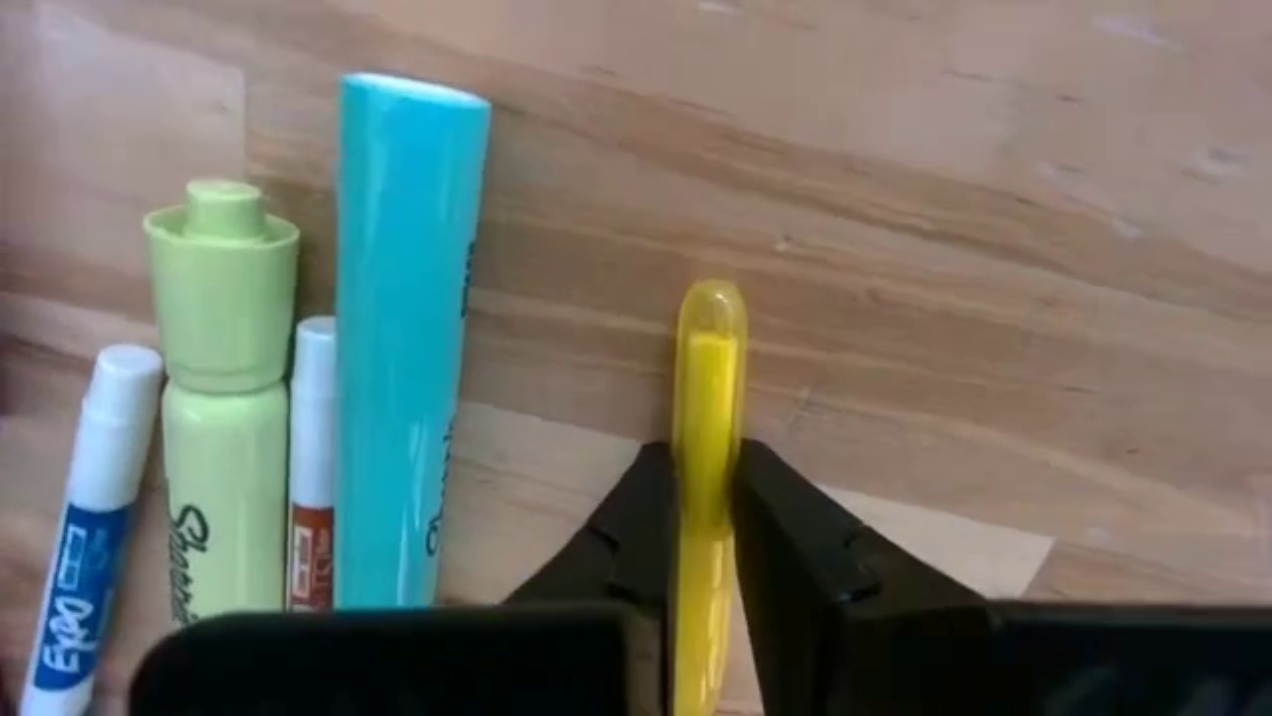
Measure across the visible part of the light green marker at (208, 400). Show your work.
Actual size ≈ 1.9 cm
Opposite edges: (162, 404), (289, 395)
Size in pixels = √((289 - 162)² + (404 - 395)²) = 127 px
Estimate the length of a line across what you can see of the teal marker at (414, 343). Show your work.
Actual size ≈ 1.7 cm
Opposite edges: (337, 341), (462, 345)
Size in pixels = √((462 - 337)² + (345 - 341)²) = 125 px
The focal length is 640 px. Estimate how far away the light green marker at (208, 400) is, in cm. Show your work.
Distance = focal length × actual size / size in pixels = 640 × 1.9 / 127 = 9.6 cm
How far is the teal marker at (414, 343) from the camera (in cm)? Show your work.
Distance = focal length × actual size / size in pixels = 640 × 1.7 / 125 = 8.7 cm
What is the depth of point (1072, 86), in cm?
8.7
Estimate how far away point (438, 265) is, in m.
0.085
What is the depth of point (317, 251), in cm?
10.0
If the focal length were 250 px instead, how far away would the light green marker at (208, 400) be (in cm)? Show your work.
Distance = focal length × actual size / size in pixels = 250 × 1.9 / 127 = 3.7 cm
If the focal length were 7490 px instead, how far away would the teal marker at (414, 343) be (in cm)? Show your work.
Distance = focal length × actual size / size in pixels = 7490 × 1.7 / 125 = 101.9 cm
